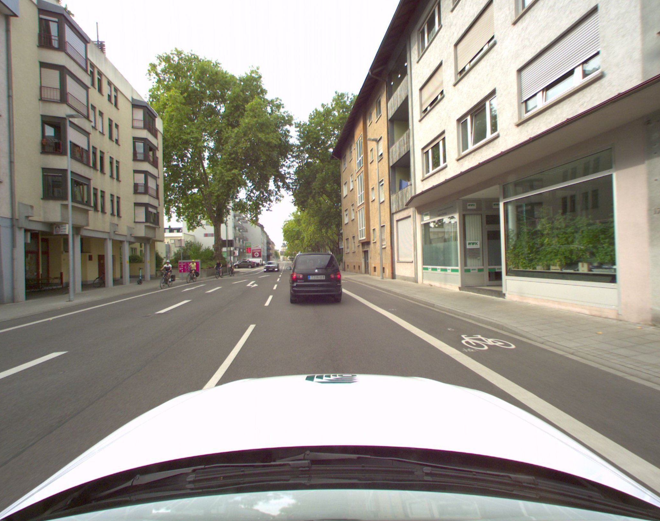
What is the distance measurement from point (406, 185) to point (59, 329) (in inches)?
634

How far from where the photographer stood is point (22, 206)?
45.9 feet

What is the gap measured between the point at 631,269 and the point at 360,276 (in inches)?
679

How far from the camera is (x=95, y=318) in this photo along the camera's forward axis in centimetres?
934

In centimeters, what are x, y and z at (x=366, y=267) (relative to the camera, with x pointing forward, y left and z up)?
(2587, -295, -58)

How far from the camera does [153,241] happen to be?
97.5 ft

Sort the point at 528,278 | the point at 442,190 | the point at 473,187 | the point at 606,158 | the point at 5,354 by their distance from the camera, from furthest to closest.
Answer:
the point at 442,190, the point at 473,187, the point at 528,278, the point at 606,158, the point at 5,354

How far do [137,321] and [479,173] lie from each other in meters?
10.6

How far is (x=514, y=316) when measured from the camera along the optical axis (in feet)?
22.8

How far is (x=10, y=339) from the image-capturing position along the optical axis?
7059 millimetres

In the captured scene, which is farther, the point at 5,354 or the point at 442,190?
the point at 442,190

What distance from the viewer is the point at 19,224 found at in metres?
14.0

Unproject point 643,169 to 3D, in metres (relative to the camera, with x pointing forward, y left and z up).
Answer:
(5.62, -5.60, 1.61)

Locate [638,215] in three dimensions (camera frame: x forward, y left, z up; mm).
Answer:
(5770, -5671, 829)

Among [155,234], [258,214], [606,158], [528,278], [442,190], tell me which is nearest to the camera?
[606,158]

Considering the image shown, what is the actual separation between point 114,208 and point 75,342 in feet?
63.9

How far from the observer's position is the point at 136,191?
1016 inches

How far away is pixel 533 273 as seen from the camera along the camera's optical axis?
8.26 meters

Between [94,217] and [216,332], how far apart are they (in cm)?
1865

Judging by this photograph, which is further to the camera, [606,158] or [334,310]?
[334,310]

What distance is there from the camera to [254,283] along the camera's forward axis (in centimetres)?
1968

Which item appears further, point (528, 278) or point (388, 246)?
point (388, 246)

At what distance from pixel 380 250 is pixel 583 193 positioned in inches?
485
